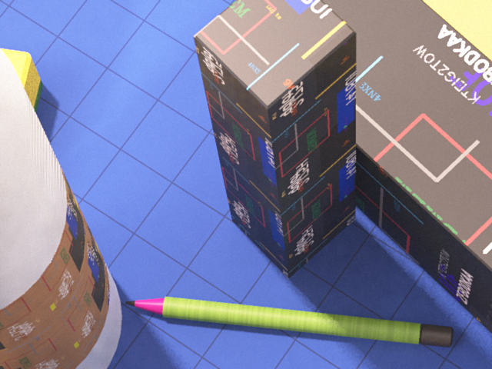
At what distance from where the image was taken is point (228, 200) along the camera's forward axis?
2.432ft

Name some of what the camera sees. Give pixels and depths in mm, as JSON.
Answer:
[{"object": "pen", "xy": [299, 320], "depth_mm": 743}]

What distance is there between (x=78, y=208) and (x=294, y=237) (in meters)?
0.110

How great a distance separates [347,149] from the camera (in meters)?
0.675

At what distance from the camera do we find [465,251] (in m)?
0.684

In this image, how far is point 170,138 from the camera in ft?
2.580

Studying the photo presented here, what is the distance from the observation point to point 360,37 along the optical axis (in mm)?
714

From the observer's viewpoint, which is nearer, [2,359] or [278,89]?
[278,89]

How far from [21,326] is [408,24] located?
0.216 metres

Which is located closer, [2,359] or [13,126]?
[13,126]

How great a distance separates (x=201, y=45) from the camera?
583 millimetres

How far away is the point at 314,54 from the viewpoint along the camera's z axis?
0.576 metres

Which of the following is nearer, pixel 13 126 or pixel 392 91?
pixel 13 126

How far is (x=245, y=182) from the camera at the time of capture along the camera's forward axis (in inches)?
26.98

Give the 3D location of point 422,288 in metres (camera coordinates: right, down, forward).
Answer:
(0.080, 0.047, 0.754)

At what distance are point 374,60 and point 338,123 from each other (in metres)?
0.077

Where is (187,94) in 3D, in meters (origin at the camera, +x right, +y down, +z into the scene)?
(-0.028, -0.043, 0.794)

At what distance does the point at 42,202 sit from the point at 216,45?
3.19 inches
